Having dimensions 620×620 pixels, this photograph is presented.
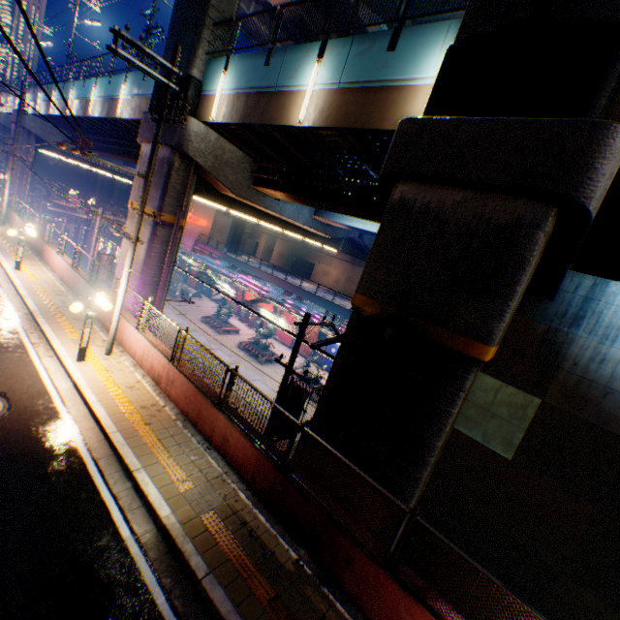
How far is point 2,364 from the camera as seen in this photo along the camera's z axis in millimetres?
8922

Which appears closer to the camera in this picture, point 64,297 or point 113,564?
point 113,564

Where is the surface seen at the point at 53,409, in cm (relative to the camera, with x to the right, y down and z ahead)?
(-658, 255, 796)

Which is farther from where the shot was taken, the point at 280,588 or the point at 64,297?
the point at 64,297

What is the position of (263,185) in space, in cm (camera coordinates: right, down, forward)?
(-236, -638, 1589)

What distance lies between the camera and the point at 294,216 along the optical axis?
63.8ft

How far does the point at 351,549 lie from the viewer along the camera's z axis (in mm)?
5723

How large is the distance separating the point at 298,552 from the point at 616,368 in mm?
13330

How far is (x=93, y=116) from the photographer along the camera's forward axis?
69.6 ft

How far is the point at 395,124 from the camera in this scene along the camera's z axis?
8109 mm

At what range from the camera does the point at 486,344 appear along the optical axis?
20.0 ft

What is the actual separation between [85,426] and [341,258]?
5244 centimetres

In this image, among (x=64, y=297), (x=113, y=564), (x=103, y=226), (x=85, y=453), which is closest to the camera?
(x=113, y=564)

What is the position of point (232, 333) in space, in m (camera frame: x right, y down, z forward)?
(-8.83, 2.69, 35.09)

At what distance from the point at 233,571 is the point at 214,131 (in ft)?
54.5

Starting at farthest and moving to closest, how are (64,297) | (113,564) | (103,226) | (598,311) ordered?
1. (103,226)
2. (64,297)
3. (598,311)
4. (113,564)

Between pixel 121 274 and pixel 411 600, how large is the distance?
55.4 ft

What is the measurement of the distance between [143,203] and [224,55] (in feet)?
29.0

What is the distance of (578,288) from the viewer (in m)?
12.5

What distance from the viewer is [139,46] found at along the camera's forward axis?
27.3 feet

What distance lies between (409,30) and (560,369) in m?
13.2

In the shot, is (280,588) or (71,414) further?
(71,414)

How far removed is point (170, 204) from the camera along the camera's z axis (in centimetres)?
1414
